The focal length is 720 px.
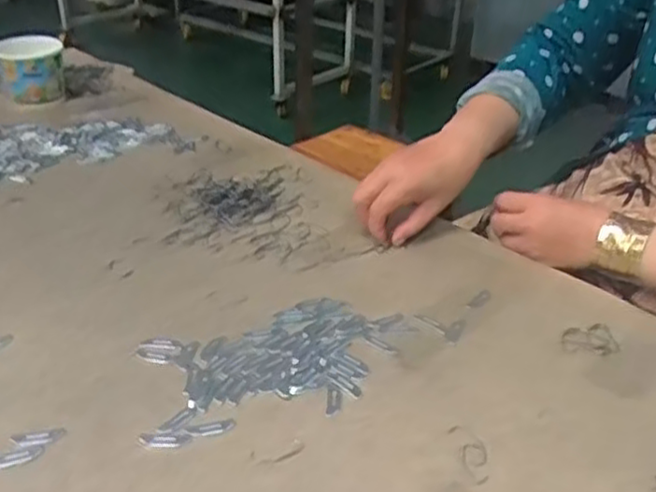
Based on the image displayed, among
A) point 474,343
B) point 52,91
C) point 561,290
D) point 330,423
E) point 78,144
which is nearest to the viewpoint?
point 330,423

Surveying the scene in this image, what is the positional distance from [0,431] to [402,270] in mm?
383

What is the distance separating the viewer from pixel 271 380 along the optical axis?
558mm

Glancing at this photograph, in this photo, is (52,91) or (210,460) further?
(52,91)

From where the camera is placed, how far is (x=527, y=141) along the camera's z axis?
0.81 meters

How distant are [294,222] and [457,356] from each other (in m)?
0.25

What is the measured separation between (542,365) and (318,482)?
0.728 feet

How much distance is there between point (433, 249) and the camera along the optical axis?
0.73 m

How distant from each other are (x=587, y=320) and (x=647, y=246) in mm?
98

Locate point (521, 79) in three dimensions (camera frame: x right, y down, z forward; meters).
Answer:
(0.209, -0.179, 0.790)

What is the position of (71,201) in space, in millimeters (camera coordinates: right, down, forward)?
(-275, -48, 783)

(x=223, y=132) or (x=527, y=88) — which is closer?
(x=527, y=88)

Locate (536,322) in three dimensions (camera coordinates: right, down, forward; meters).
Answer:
(0.183, 0.067, 0.629)

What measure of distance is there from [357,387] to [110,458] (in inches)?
7.34

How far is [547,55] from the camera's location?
0.81 m

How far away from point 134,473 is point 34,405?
0.11 metres

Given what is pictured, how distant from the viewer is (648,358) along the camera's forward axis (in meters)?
0.60

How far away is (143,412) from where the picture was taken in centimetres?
52.5

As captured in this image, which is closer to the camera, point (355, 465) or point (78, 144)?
point (355, 465)

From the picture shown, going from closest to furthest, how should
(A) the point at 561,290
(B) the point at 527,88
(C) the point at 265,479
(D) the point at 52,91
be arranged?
(C) the point at 265,479 < (A) the point at 561,290 < (B) the point at 527,88 < (D) the point at 52,91

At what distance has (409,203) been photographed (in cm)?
72.8

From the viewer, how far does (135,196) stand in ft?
2.65

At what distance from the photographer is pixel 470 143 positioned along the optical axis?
27.46 inches
